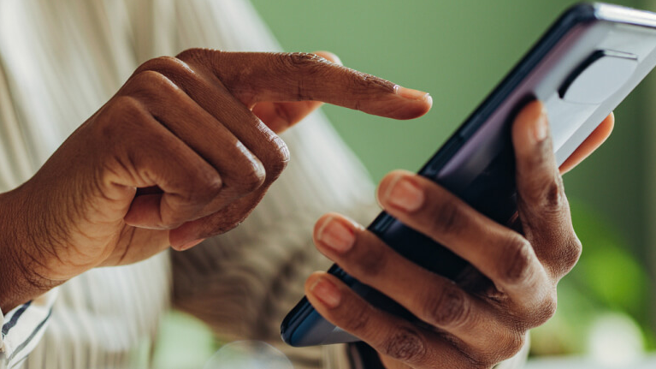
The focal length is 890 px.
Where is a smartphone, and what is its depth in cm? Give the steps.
Pixel: (484, 142)
Edges: (292, 345), (643, 11)
Size in the image = √((643 - 292)² + (345 - 11)²) = 485 px
True size ≈ 15.6 cm
Distance = focal length × true size / size in the image = 890 × 15.6 / 485 = 28.6 cm
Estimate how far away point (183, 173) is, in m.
0.296
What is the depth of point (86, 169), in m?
0.304
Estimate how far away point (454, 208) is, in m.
0.297
